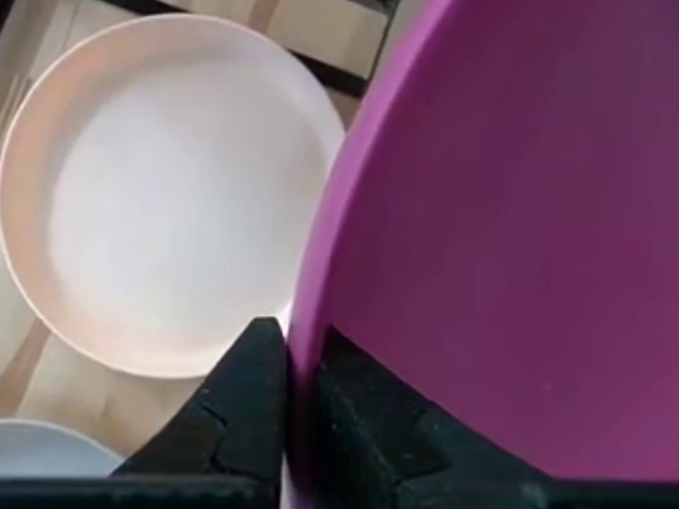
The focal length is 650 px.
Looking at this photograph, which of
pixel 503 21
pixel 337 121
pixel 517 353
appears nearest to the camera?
pixel 503 21

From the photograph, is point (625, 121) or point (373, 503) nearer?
point (373, 503)

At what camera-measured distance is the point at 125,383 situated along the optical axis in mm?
338

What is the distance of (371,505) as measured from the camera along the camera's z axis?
0.07m

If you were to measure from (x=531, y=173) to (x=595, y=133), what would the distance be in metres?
0.02

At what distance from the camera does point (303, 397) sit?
91 millimetres

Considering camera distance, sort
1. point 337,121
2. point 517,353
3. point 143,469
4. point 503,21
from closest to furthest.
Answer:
point 143,469 → point 503,21 → point 517,353 → point 337,121

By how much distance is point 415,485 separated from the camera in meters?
0.06

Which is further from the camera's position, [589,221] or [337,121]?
[337,121]

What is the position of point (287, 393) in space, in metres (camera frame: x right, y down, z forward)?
(-0.007, 0.017, 0.082)

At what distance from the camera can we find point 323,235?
97mm

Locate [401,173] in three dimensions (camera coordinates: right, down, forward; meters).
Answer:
(0.010, -0.014, 0.117)

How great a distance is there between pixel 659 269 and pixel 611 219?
0.077 ft

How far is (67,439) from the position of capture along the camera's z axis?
334 millimetres

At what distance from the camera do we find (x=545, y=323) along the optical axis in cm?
15.5

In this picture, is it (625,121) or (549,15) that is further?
(625,121)

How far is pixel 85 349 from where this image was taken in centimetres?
32.3

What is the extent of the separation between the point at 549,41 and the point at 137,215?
0.846ft

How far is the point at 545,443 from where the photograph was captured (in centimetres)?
16.1

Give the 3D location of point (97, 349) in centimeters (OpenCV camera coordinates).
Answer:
(-12.7, 5.0, 32.6)

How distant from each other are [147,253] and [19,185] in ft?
0.26

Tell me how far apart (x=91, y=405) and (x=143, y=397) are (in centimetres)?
2.9

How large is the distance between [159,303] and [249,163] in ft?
0.29
